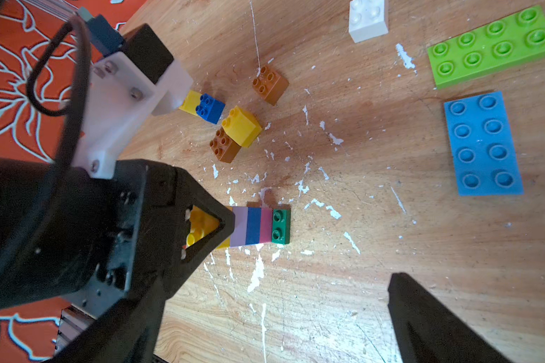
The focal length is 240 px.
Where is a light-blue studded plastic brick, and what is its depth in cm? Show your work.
Position in the image: (482, 145)
Edges: (472, 97), (491, 195)
Apparent size = sqrt((491 - 472)**2 + (195 - 97)**2) = 100 px
Real size ~ 6.4 cm
Distance from the camera = focal length * real size / apparent size = 240 * 6.4 / 100 = 15.4 cm
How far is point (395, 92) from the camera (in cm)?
21.0
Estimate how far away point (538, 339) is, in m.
0.135
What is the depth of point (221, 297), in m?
0.282
